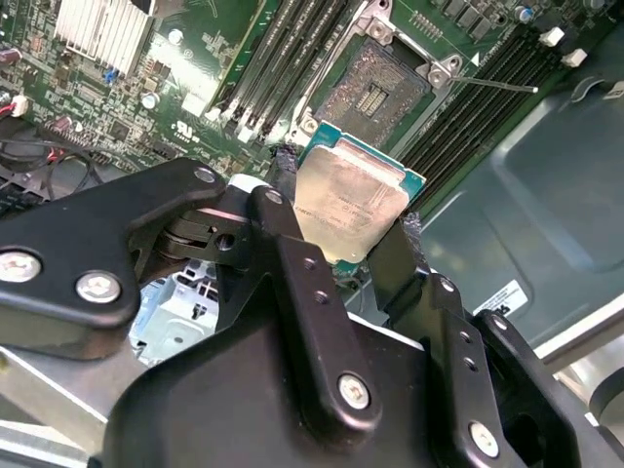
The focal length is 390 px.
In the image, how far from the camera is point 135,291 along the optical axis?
0.06 metres

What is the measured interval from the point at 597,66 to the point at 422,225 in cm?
14.3

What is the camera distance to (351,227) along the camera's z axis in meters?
0.15

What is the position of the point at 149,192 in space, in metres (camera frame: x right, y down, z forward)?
(-0.036, -0.009, 0.087)

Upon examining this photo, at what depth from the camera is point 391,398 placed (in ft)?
0.24

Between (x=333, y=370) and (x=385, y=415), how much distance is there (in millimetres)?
16

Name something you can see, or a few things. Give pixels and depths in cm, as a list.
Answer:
- thin locking lever (497, 85): 24.0 cm
- cpu (350, 200): 14.2 cm

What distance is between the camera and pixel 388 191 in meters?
0.14

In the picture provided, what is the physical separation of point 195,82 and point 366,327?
21.5cm

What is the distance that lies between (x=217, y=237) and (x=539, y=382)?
0.09 metres

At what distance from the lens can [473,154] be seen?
10.46 inches

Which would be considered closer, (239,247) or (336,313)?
(336,313)

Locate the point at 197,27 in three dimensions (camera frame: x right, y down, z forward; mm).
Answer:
(-67, -122, 229)

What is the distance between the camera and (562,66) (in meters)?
0.22

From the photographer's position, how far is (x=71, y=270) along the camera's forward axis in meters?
0.06

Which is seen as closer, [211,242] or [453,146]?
[211,242]

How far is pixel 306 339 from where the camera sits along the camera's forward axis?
0.07m

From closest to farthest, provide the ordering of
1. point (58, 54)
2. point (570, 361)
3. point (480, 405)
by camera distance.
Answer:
1. point (480, 405)
2. point (570, 361)
3. point (58, 54)
